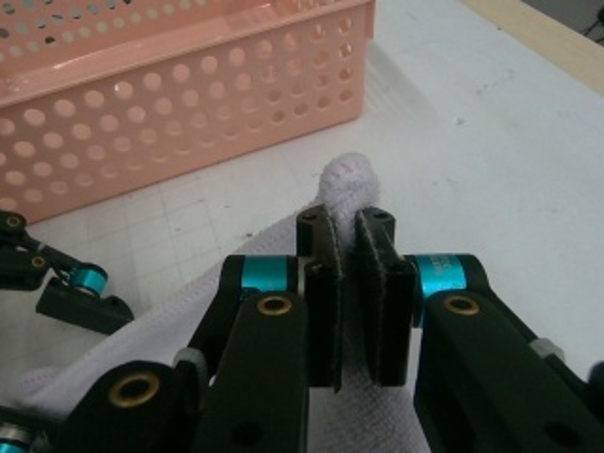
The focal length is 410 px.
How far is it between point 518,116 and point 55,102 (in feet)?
0.877

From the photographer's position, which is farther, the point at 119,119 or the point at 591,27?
the point at 591,27

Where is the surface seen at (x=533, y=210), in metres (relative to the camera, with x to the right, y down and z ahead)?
(0.123, -0.009, 0.218)

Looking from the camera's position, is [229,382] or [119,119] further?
[119,119]

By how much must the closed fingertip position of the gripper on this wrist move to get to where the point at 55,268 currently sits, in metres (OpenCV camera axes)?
(-0.117, 0.012, 0.067)

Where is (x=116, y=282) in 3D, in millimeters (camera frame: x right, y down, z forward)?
(-100, 30, 219)

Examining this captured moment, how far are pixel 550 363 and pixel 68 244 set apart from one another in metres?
0.249

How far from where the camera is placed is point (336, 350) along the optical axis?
79 mm

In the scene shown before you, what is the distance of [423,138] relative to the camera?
0.261m

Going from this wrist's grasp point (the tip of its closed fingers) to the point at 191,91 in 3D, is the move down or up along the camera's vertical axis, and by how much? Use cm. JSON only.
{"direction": "up", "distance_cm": 7.8}

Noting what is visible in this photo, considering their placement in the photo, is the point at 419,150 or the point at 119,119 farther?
the point at 419,150

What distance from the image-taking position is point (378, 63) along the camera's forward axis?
1.039 feet

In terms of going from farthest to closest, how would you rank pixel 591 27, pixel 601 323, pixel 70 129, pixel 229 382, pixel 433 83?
pixel 591 27
pixel 433 83
pixel 70 129
pixel 601 323
pixel 229 382

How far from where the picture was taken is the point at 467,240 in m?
0.212

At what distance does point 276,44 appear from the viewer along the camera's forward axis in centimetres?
21.4

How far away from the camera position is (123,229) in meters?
0.241

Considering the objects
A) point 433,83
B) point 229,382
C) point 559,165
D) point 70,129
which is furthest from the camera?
point 433,83

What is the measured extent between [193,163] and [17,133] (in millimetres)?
92

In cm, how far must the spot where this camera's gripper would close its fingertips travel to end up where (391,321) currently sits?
3.5

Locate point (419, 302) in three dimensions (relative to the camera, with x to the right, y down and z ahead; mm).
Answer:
(23, 15, 82)

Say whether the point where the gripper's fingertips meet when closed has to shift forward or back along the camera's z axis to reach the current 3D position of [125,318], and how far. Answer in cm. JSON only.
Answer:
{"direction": "forward", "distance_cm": 7.6}

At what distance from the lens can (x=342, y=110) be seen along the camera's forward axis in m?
0.266

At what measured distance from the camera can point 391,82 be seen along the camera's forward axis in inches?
11.82

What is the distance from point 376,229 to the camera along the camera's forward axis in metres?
0.095

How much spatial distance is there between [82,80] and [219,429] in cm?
19.6

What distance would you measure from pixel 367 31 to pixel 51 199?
8.12 inches

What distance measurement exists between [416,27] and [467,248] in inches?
8.83
